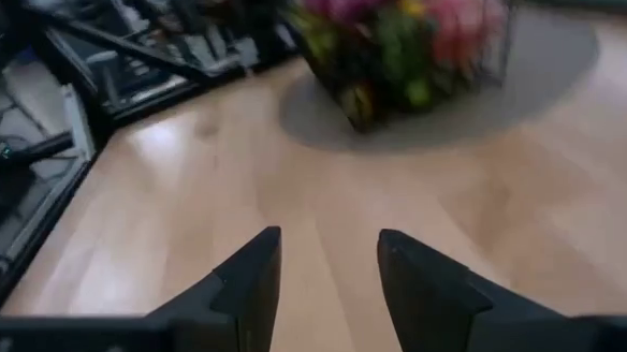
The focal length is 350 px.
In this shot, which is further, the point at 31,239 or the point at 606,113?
the point at 31,239

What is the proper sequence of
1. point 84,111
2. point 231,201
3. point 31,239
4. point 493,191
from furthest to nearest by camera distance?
point 84,111 → point 31,239 → point 231,201 → point 493,191

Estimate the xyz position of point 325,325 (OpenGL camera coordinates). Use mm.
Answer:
(7, -91, -212)

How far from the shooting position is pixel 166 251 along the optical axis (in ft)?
1.042

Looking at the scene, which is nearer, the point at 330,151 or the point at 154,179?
the point at 330,151

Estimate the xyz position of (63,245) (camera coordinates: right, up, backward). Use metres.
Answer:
(-0.288, -0.080, -0.391)

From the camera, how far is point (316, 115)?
0.432 meters

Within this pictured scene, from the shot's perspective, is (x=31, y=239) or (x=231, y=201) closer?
(x=231, y=201)

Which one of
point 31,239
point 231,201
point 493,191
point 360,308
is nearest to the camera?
point 360,308

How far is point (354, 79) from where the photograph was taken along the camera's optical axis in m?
0.382

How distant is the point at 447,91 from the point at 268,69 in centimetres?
37.7

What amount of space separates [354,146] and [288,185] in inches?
3.02

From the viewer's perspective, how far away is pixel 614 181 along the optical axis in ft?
0.736

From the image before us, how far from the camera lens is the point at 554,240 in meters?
0.207

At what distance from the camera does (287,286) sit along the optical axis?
244 mm

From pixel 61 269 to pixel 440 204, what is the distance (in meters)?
0.376

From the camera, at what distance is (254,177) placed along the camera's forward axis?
36.8cm

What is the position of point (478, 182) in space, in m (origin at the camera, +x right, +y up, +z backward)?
(0.122, -0.005, -0.262)

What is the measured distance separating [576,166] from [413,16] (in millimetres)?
198

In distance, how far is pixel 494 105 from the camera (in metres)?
0.328

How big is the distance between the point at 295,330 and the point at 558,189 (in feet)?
0.639

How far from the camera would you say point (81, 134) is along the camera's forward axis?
0.621m

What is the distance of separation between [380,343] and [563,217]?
0.137m
